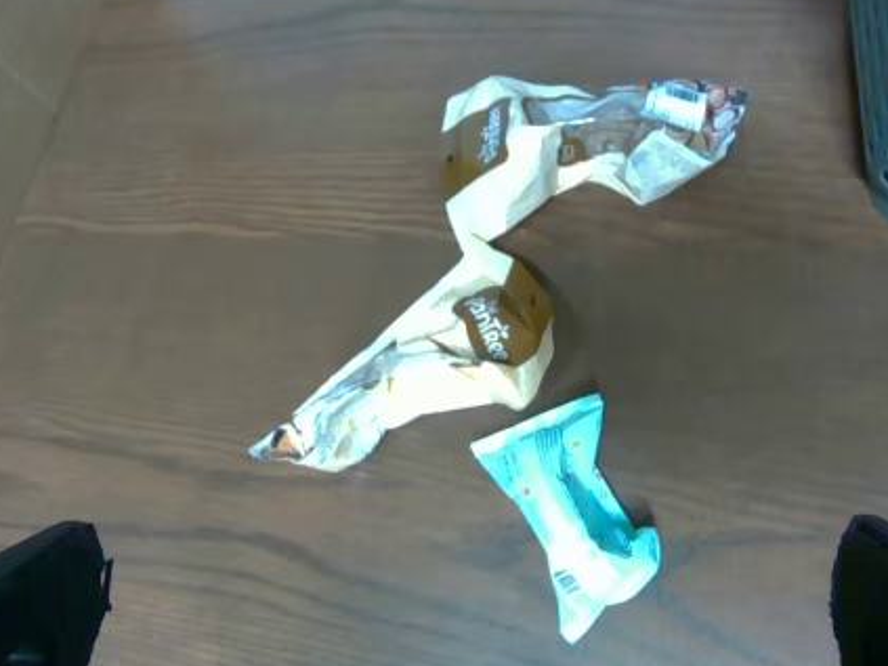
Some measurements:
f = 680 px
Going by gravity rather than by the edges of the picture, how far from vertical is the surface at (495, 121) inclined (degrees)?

61

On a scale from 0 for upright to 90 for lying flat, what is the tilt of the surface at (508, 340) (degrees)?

77

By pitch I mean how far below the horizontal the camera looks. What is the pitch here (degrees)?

65

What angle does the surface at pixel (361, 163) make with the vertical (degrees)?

90

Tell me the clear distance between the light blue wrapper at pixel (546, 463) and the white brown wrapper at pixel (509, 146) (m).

0.130

